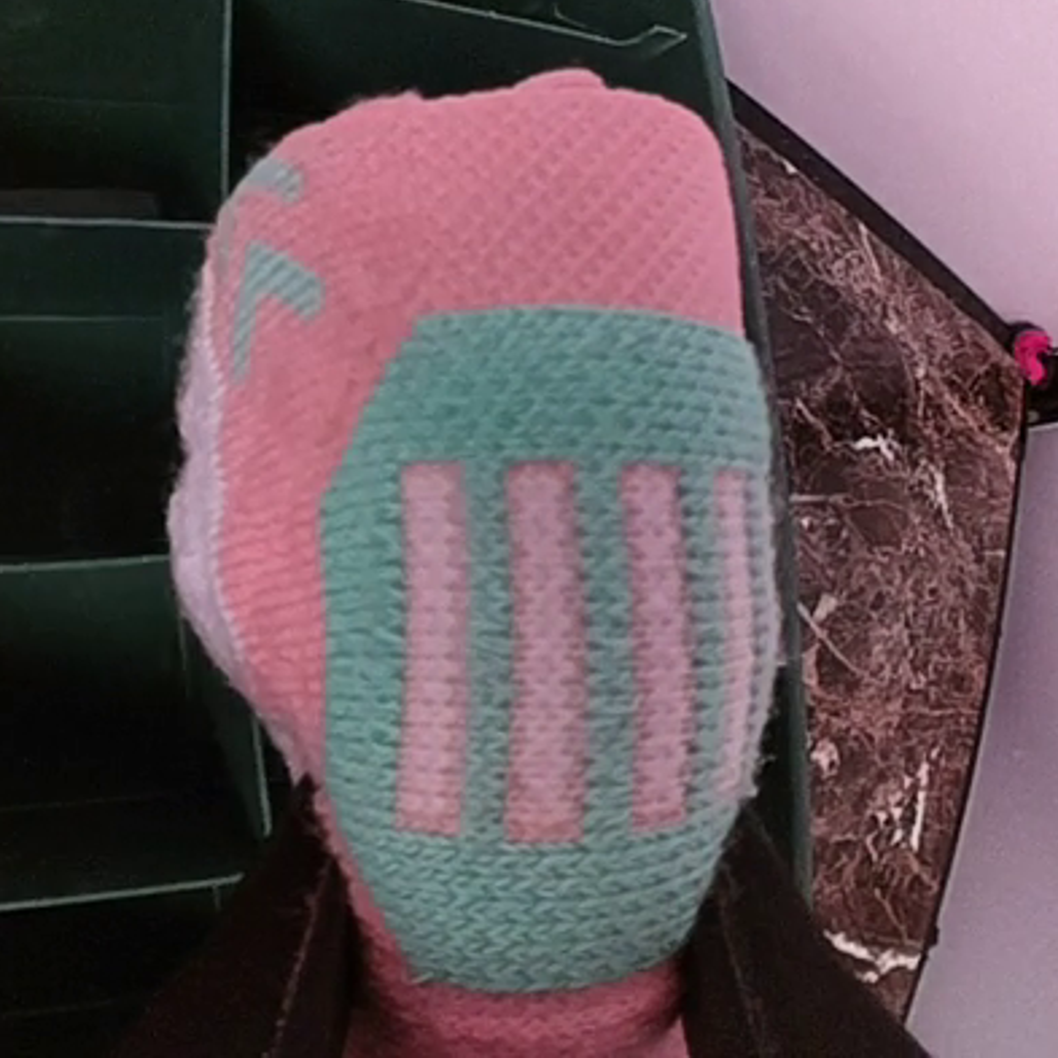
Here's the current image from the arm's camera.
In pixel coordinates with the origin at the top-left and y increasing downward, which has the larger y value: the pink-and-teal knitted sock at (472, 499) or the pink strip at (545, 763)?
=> The pink strip.
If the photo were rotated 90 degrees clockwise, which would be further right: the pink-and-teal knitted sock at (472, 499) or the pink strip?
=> The pink-and-teal knitted sock.
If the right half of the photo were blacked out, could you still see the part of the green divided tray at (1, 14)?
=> Yes.
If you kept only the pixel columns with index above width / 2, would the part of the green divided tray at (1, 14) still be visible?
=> No.
